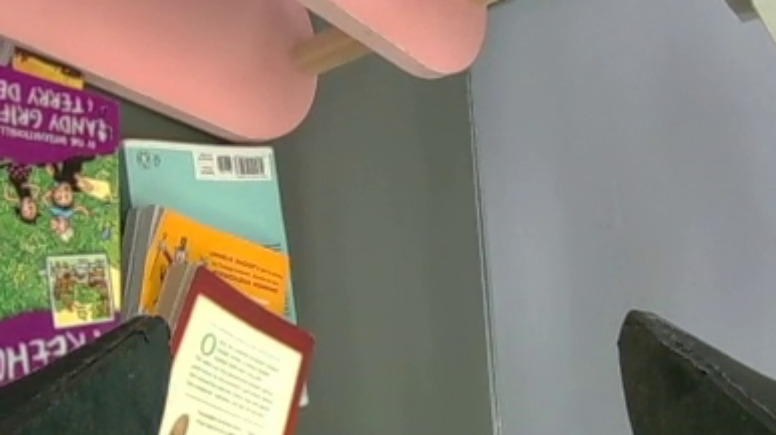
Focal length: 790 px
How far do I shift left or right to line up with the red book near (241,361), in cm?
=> 9.7 centimeters to the left.
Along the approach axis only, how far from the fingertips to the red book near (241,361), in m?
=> Approx. 0.180 meters.
